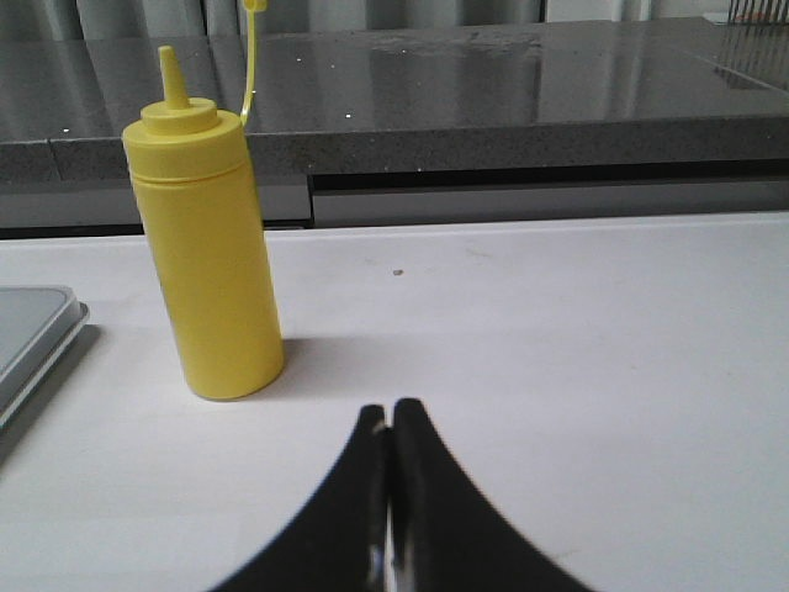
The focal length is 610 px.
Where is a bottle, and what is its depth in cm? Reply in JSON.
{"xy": [188, 153], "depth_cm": 29.8}
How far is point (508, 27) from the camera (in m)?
1.020
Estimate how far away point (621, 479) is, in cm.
31.3
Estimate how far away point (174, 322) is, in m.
0.352
